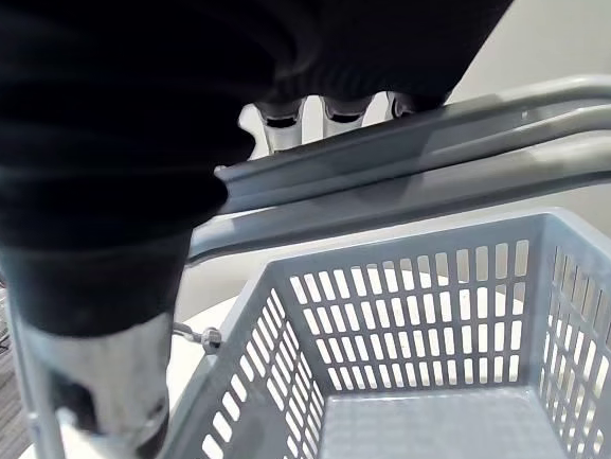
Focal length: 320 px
The camera is separated from the surface at (x=561, y=127) by 72 millimeters.
Measured from the camera, the closer of the surface at (x=560, y=239) and the surface at (x=497, y=400) is the surface at (x=560, y=239).
From the look of it, the surface at (x=408, y=290) is 296 millimeters from the camera.
